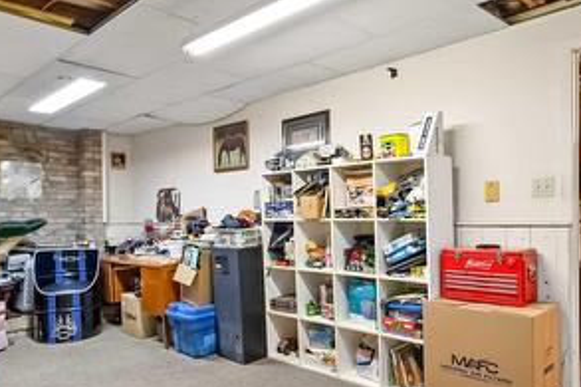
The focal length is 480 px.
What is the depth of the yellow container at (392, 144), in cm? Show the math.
Edge pixels: (378, 144), (410, 144)
Actual size ≈ 22.0 cm
Apparent size = 410 - 378 = 32 px
Depth = focal length · actual size / apparent size = 480 · 22.0 / 32 = 330.0 cm
